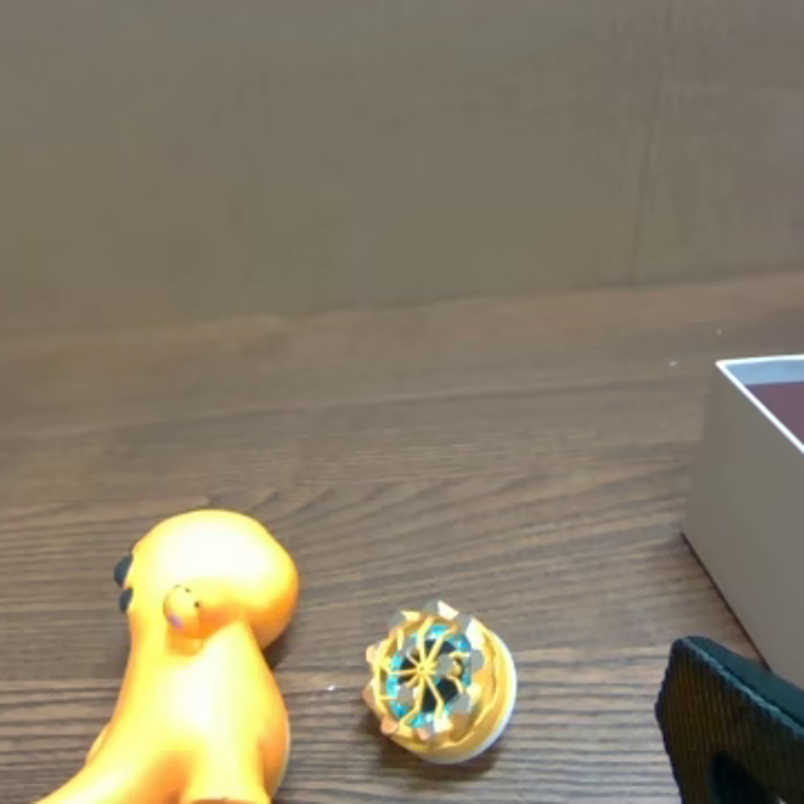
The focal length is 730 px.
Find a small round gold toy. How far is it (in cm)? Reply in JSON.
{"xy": [441, 688], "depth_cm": 24.6}
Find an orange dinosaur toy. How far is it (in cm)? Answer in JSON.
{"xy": [193, 740], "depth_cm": 20.3}
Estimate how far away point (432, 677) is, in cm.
24.9
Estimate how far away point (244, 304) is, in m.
0.610
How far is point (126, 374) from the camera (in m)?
0.546
